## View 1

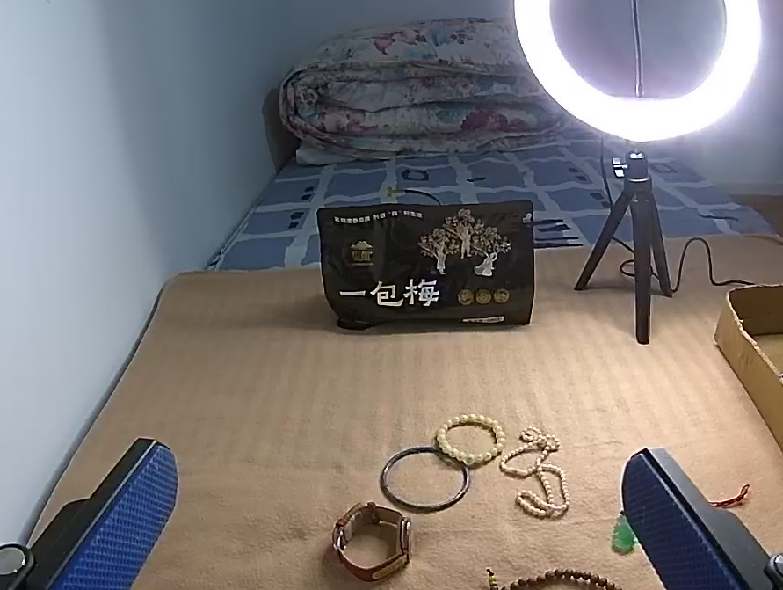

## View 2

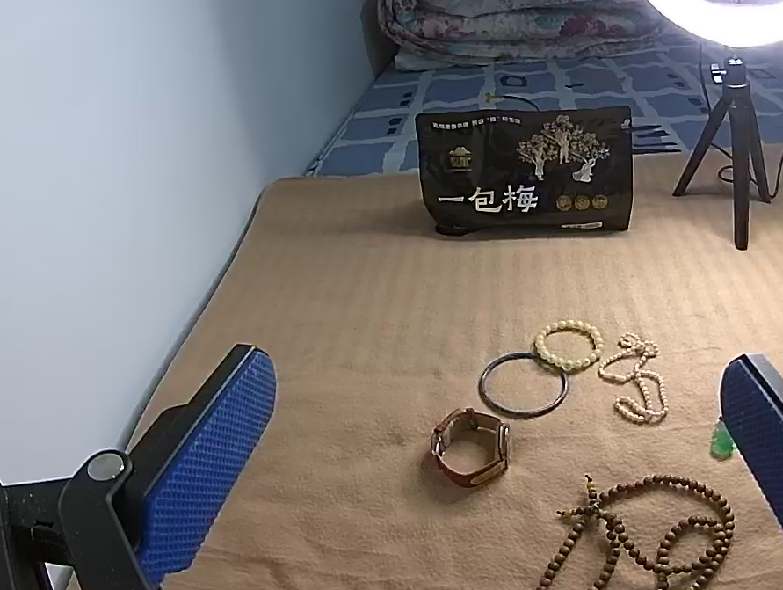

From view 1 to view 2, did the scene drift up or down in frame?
up
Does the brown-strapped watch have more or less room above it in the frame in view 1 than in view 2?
more
